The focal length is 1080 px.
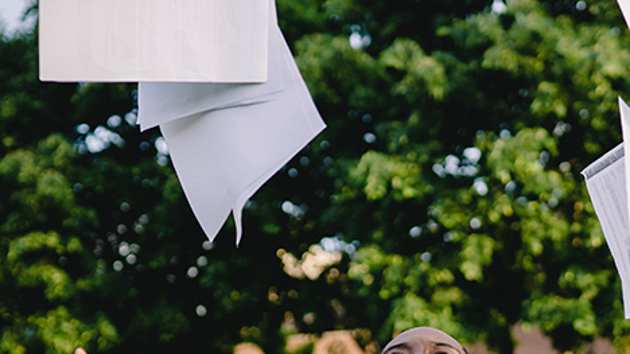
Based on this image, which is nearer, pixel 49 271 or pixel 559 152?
pixel 559 152

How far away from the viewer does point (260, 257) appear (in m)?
17.0

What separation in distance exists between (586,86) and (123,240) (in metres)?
8.79

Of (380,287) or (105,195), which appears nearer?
(380,287)

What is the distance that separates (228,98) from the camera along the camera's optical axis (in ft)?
11.4

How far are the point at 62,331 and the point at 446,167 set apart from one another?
6.22 meters

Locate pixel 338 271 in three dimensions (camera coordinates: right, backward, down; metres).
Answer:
(0.39, -17.61, 1.54)

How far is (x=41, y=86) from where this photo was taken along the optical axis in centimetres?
1873

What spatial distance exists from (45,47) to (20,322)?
14.2 meters

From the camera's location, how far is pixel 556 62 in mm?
12986

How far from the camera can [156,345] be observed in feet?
61.0

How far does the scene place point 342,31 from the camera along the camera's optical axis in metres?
16.1

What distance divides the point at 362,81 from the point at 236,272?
154 inches

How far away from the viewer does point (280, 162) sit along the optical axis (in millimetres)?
3392

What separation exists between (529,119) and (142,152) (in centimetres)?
726

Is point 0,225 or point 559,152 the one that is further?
point 0,225

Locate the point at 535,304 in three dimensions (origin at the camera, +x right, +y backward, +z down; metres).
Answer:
(2.76, -13.27, 1.60)

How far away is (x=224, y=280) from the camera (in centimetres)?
1662

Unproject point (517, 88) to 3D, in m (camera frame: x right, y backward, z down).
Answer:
(2.64, -13.98, -1.16)

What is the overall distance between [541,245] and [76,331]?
7075mm

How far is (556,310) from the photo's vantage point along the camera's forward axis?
13.0 meters
